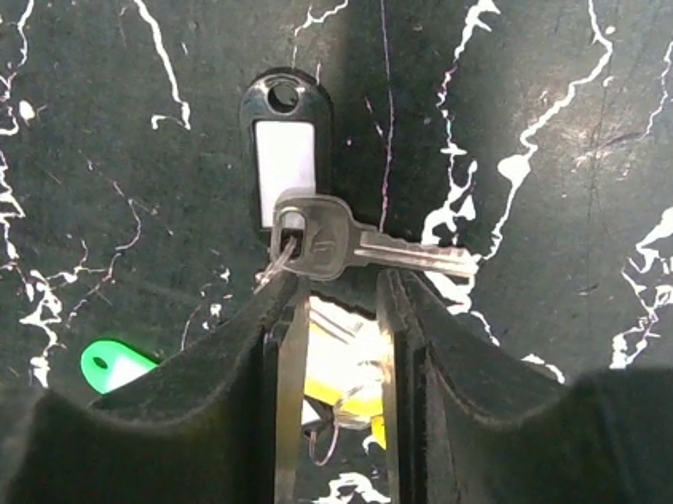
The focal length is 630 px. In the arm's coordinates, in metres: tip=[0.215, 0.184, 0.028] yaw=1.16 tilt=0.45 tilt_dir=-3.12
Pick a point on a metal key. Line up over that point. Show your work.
Metal key: pixel (335, 243)
Where the gripper would land: (332, 247)
Error right in the image: about 0.001 m
Error up in the image: about 0.002 m
Image right, in the arm's axes = (cos(yaw), sin(yaw)) = (cos(1.16), sin(1.16)) = (0.399, 0.917)
Image up, in the arm's axes = (-sin(yaw), cos(yaw)) = (-0.917, 0.399)
Move = error right * image right + error up * image up = 0.001 * (0.399, 0.917) + 0.002 * (-0.917, 0.399) = (-0.001, 0.002) m
New position = tip + move = (0.215, 0.184) + (-0.001, 0.002) = (0.214, 0.186) m
Distance to move = sqrt((-0.001)^2 + 0.002^2) = 0.002 m
Lined up before the move (within 0.02 m)? 0.002 < 0.02, so yes
